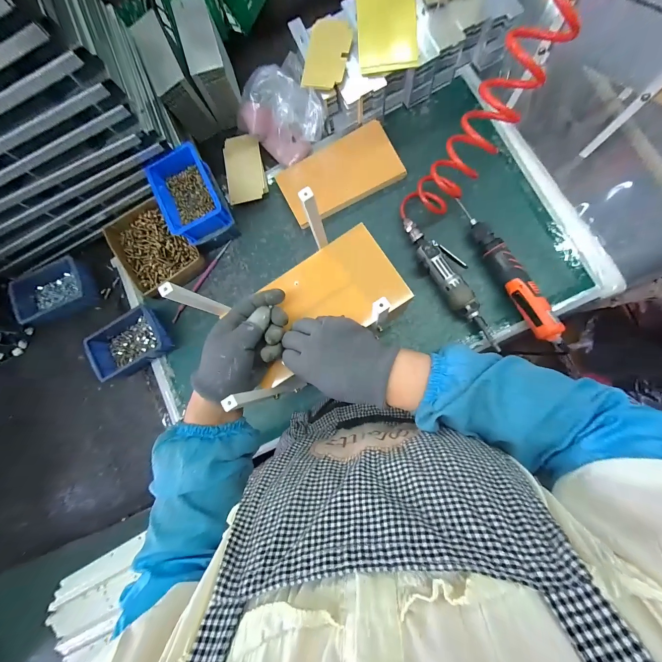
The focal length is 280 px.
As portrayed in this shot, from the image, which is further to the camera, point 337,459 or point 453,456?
point 337,459

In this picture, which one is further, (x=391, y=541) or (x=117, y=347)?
(x=117, y=347)

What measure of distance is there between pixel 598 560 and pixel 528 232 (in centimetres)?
52.5

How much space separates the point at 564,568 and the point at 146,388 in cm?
66.4

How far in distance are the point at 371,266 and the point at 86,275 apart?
2.135 feet

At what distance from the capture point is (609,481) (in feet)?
0.625

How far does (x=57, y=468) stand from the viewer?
0.634 m

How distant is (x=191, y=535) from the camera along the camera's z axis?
0.285 metres

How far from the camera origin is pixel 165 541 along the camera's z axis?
0.916 feet

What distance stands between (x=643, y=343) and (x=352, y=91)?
3.153 feet

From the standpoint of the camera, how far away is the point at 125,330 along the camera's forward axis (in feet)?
1.892

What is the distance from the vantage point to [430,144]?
554 mm

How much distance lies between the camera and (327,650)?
0.473ft

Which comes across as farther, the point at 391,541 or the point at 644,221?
the point at 644,221

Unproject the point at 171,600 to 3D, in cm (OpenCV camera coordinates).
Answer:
(-12.8, 21.7, 22.7)

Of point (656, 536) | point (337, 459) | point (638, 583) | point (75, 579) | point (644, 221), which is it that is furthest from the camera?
point (75, 579)

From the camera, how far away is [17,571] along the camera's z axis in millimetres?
552

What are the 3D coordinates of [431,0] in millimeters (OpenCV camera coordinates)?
(172, -567, 483)

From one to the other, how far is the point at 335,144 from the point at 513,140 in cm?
33.4

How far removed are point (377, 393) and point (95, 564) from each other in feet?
2.341

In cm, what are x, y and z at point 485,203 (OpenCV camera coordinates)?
(29.6, -24.4, 54.0)

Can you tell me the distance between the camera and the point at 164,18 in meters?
0.630

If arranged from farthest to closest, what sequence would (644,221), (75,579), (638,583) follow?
(75,579) → (644,221) → (638,583)
